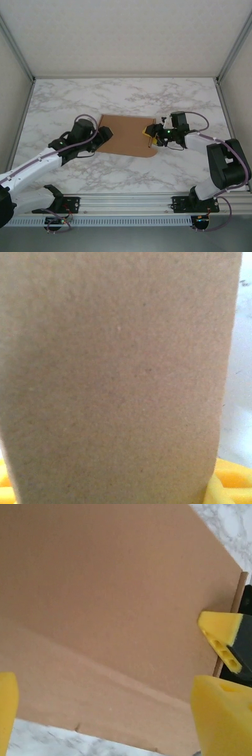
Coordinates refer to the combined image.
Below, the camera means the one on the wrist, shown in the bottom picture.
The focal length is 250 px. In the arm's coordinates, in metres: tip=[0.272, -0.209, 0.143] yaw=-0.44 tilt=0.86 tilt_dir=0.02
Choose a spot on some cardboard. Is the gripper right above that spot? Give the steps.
Cardboard: at (78, 572)
Spot straight below the gripper: (23, 647)
Offset right in the picture ≈ 0.037 m
Offset up in the picture ≈ 0.042 m
Picture right, in the arm's axes = (cos(yaw), sin(yaw)) = (cos(-0.44), sin(-0.44)) = (0.905, -0.426)
Picture up, in the arm's axes = (-sin(yaw), cos(yaw)) = (0.426, 0.905)
Move = offset right * picture right + offset up * picture up = 0.037 * (0.905, -0.426) + 0.042 * (0.426, 0.905) = (0.051, 0.022) m
New position = tip + move = (0.272, -0.209) + (0.051, 0.022) = (0.323, -0.187) m
Length of the move = sqrt(0.051^2 + 0.022^2) = 0.056 m
Lined up (within 0.02 m)? 0.056 >= 0.02, so no
